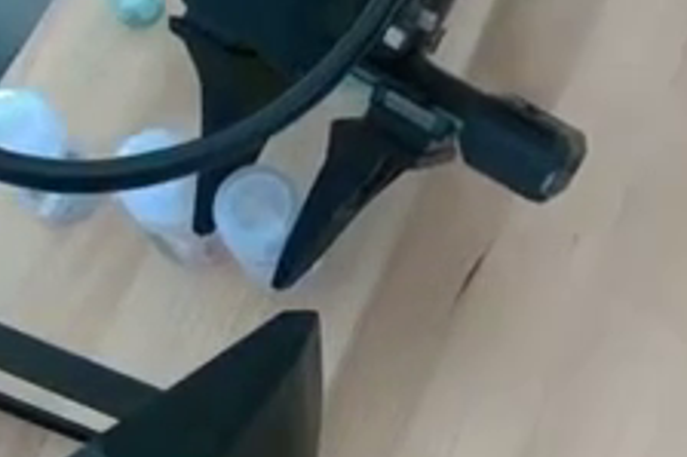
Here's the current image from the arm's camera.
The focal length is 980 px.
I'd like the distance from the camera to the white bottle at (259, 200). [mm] 355 millimeters
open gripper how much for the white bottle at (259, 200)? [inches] 1 inch
